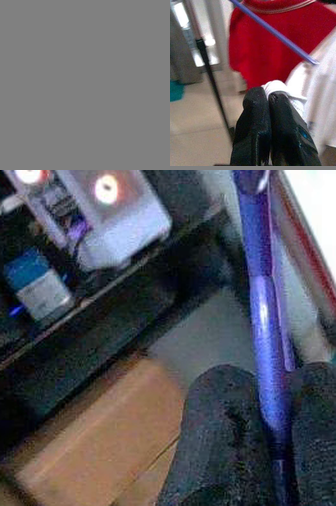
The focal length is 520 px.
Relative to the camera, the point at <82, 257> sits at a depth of 1.4 m.
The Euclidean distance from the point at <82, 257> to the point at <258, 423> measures 1.4 m.
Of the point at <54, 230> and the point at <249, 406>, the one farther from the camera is the point at <54, 230>.
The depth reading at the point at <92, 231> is 1.3 m.
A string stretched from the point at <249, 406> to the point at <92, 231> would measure 1.3 m.
